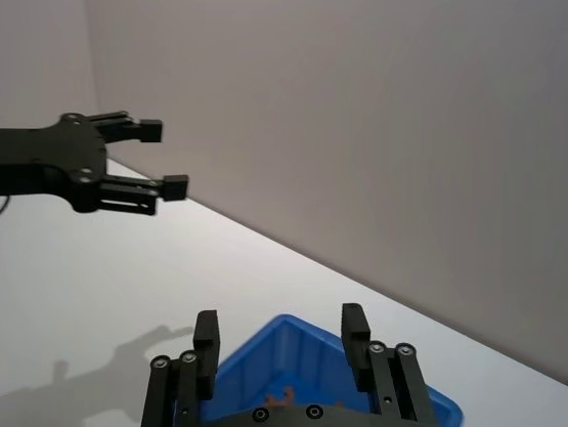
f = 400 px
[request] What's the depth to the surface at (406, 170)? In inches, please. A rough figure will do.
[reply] Around 19 inches.
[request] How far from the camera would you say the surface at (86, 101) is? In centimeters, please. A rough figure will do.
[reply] 84 centimeters from the camera.
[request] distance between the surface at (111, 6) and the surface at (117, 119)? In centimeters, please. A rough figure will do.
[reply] Around 56 centimeters, point to point.
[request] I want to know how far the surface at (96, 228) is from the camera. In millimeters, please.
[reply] Somewhere near 647 millimeters.
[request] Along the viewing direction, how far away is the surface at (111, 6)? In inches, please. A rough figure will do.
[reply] About 29 inches from the camera.
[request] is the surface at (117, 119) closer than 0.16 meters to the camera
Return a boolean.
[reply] False
